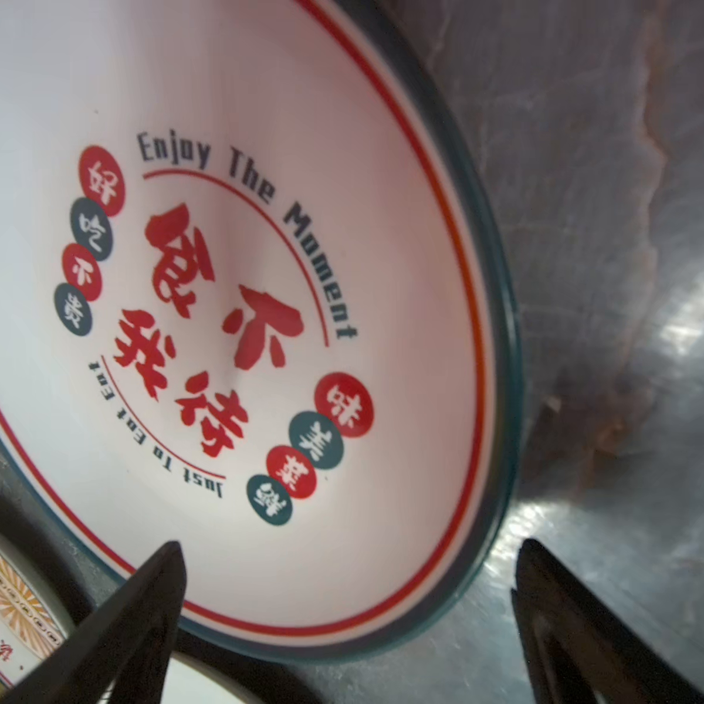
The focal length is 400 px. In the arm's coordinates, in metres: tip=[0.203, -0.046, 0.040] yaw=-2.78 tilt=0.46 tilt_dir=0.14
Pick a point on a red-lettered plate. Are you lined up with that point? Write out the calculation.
Red-lettered plate: pixel (214, 274)
Where the gripper would land: (375, 499)
Gap right in the image ≈ -0.051 m
Gap up in the image ≈ 0.058 m
Image right, in the arm's axes = (cos(yaw), sin(yaw)) = (cos(-2.78), sin(-2.78)) = (-0.935, -0.354)
Image up, in the arm's axes = (-sin(yaw), cos(yaw)) = (0.354, -0.935)
Move = gap right × image right + gap up × image up = -0.051 × (-0.935, -0.354) + 0.058 × (0.354, -0.935) = (0.068, -0.036) m
Goal = tip + move = (0.203, -0.046) + (0.068, -0.036) = (0.271, -0.082) m
Length of the move = √(0.068² + (-0.036)²) = 0.077 m
Lined up (within 0.02 m)? 0.077 ≥ 0.02, so no
